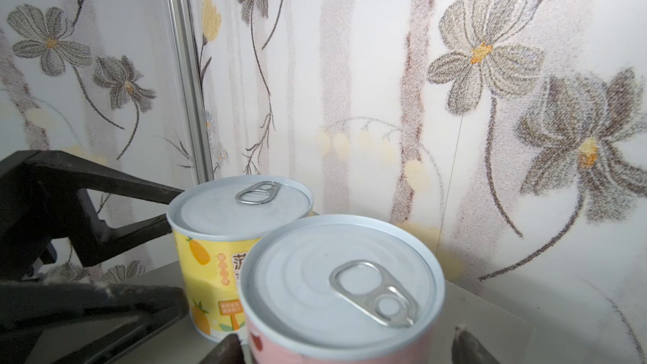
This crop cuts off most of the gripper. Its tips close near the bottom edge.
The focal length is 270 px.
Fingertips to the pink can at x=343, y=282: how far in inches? 0.9 inches.
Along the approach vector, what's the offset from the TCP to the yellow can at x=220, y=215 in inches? 2.3 inches.
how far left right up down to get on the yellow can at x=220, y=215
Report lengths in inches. 2.5 inches left, 0.7 inches up.
